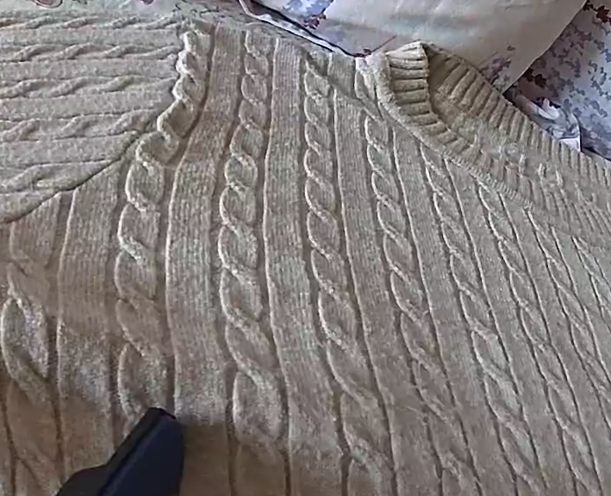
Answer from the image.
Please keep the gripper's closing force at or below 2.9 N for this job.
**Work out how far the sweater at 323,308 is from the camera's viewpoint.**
0.155m.

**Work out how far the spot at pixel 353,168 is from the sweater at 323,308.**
0.077m.

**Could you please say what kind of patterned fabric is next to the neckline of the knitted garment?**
Fabric with a floral pattern.

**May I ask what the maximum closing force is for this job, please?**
2.9 N.

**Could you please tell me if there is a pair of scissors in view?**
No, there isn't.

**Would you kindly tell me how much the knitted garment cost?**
I'm sorry, but the photo can't tell me its price.

